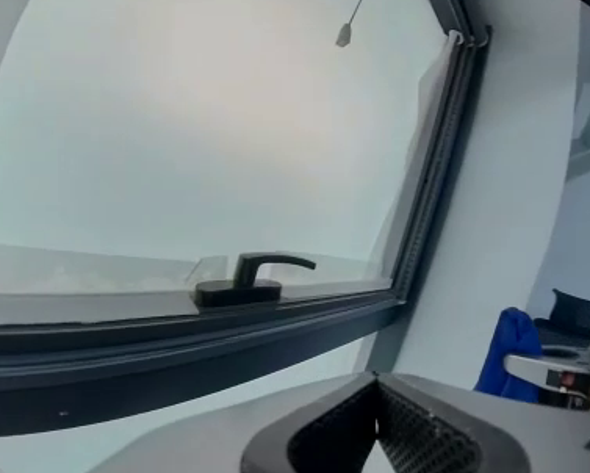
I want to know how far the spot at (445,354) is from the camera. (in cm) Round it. 46cm.
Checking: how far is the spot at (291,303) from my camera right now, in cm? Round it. 35cm.
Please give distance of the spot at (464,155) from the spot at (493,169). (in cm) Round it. 9cm.
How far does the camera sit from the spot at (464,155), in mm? 489mm.
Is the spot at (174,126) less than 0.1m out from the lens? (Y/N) N.
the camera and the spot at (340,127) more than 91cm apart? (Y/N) N.
